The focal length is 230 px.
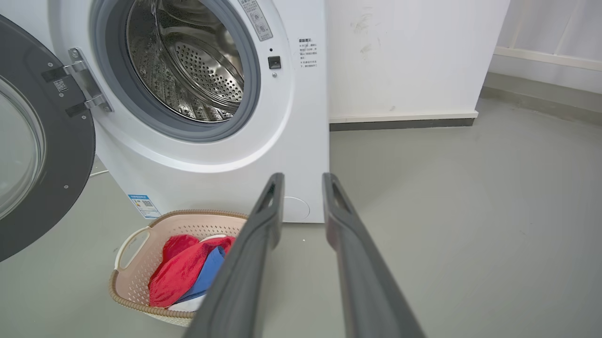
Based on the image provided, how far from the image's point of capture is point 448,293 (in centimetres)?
53.0

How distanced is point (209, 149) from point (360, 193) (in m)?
0.52

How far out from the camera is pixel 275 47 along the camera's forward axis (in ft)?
1.34

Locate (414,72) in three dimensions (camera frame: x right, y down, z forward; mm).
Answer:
(479, -392, 952)

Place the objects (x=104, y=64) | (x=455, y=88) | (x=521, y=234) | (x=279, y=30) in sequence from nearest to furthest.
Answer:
(x=279, y=30) < (x=104, y=64) < (x=521, y=234) < (x=455, y=88)

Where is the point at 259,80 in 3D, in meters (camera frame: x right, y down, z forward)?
(-0.076, -0.170, 0.453)

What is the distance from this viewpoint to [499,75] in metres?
1.33

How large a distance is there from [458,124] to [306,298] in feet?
3.39

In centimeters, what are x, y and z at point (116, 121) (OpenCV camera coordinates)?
(-43.4, -10.9, 54.7)

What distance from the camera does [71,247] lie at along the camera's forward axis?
740 mm

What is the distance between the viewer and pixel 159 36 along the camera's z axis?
0.74 m

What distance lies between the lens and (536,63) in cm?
121.9

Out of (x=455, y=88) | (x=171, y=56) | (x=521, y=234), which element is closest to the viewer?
(x=521, y=234)

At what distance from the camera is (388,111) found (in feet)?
3.49

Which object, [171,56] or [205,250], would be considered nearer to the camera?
[205,250]

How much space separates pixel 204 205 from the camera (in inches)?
26.61

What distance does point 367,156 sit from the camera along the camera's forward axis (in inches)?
38.29

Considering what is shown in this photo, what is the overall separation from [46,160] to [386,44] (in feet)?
3.48

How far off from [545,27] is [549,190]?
1.00 metres

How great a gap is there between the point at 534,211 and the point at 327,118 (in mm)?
727

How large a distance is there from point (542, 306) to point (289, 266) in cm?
58.8

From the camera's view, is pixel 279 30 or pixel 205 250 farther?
pixel 205 250

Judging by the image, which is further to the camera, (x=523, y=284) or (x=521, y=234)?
(x=521, y=234)
